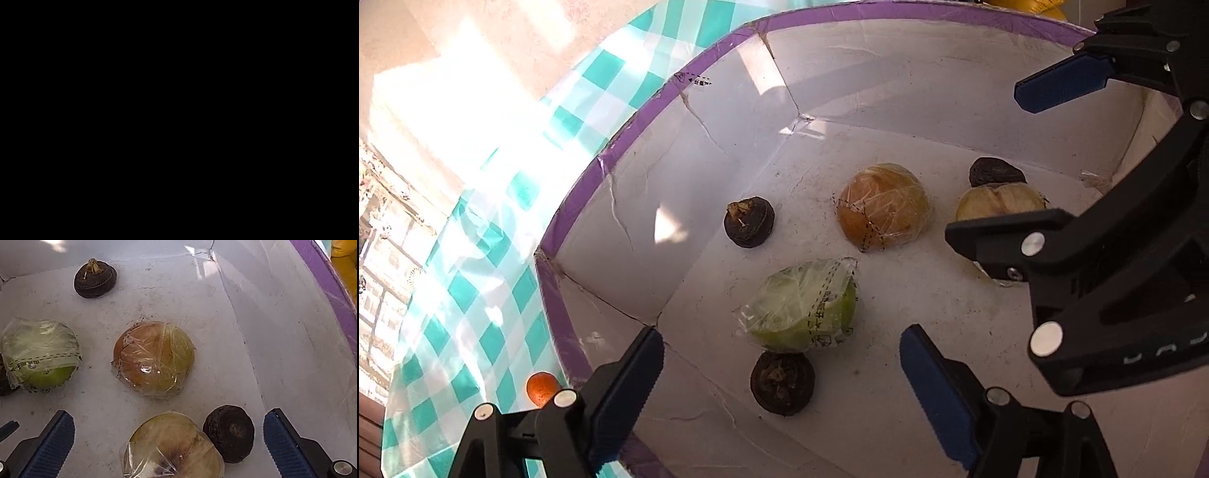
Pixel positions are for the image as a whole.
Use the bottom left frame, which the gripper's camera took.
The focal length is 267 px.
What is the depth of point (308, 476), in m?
0.067
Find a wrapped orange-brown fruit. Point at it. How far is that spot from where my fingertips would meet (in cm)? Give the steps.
Where the fingertips would meet: at (171, 416), depth ≈ 12.9 cm
Wrapped orange-brown fruit: at (153, 359), depth ≈ 18.2 cm
Ahead = object depth − fingertip depth = 18.2 − 12.9 = 5.3 cm
Right of the fingertips ≈ -1.2 cm
Down from the fingertips ≈ -2.5 cm
Total distance = √(ahead² + right² + down²) = √(5.3² + (-1.2)² + (-2.5)²) = 6.0 cm
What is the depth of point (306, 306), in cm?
14.3
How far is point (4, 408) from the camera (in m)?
0.185
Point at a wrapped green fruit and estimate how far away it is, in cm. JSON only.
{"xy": [40, 355], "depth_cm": 16.5}
